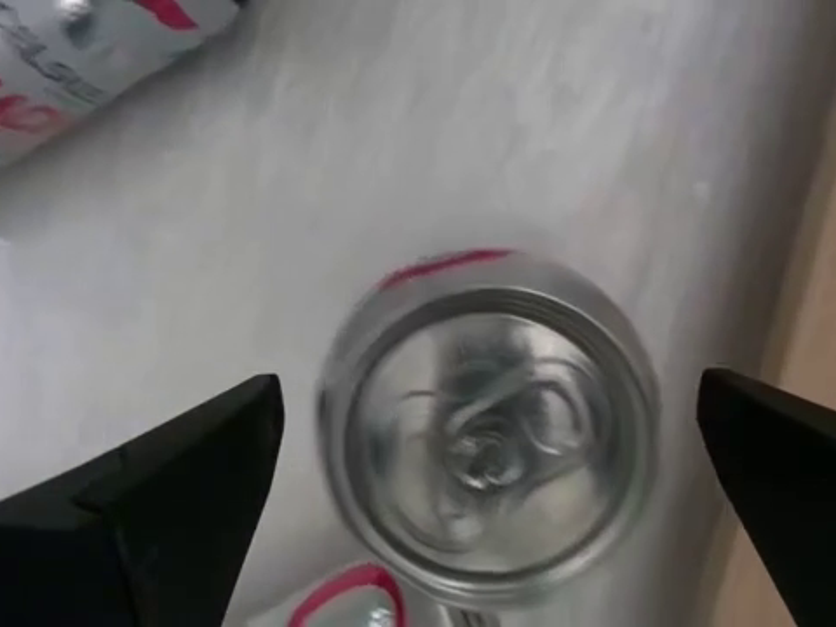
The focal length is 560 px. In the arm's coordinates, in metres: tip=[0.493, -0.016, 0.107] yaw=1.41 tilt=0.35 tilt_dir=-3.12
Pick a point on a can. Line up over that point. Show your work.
Can: at (2, 68)
Going straight down, the gripper lands at: (480, 356)
Error right in the picture: about -0.138 m
Error up in the picture: about 0.086 m
Picture right, in the arm's axes = (cos(yaw), sin(yaw)) = (cos(1.41), sin(1.41)) = (0.160, 0.987)
Picture up, in the arm's axes = (-sin(yaw), cos(yaw)) = (-0.987, 0.160)
Move = error right * picture right + error up * picture up = -0.138 * (0.160, 0.987) + 0.086 * (-0.987, 0.160) = (-0.107, -0.122) m
Target = tip + move = (0.493, -0.016) + (-0.107, -0.122) = (0.386, -0.138) m
Distance to move = sqrt((-0.107)^2 + (-0.122)^2) = 0.162 m
Already lined up (within 0.02 m)? 0.162 >= 0.02, so no
